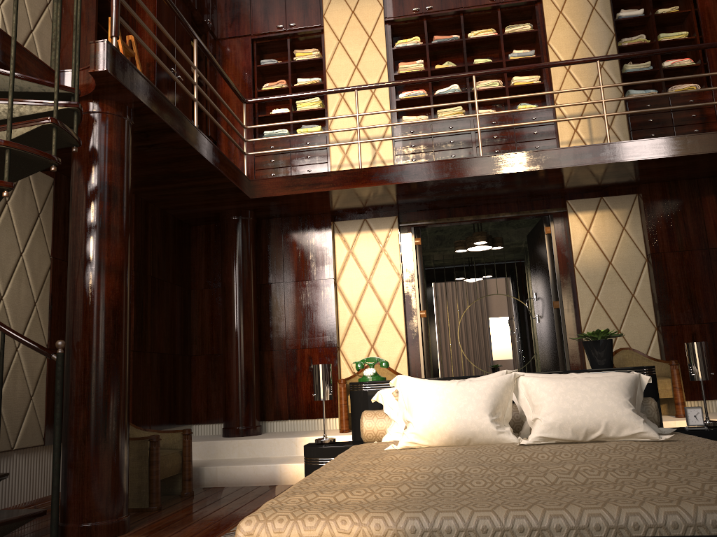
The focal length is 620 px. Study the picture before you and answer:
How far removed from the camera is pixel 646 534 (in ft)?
4.01

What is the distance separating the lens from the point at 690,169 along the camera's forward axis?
16.4ft

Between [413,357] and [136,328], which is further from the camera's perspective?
[413,357]

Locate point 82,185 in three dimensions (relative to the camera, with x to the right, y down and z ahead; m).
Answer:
(-1.42, -0.43, 3.20)

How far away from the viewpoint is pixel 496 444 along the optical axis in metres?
2.40

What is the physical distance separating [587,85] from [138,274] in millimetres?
4213

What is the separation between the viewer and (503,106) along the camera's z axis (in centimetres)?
609

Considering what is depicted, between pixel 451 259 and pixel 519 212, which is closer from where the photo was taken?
pixel 519 212

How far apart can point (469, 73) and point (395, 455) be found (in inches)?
146

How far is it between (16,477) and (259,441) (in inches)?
65.8

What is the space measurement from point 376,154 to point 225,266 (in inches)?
68.8

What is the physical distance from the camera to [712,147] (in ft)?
15.2

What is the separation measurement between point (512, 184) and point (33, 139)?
3.63 metres

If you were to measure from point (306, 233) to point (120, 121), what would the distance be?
2.53 m

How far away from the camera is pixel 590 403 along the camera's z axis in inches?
93.1

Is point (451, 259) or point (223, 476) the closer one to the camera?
point (223, 476)

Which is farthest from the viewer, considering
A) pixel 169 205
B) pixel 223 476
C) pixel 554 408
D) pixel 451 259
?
pixel 451 259

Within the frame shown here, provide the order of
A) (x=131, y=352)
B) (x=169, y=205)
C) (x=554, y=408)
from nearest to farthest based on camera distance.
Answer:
(x=554, y=408)
(x=131, y=352)
(x=169, y=205)

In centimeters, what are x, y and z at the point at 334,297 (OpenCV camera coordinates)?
(-22, 26, 553)

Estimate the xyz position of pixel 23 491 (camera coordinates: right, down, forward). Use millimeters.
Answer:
(-2006, 1335, 3717)

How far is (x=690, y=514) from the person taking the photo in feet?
4.03

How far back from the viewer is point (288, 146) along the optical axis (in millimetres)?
6023

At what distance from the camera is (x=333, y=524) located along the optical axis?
132 cm
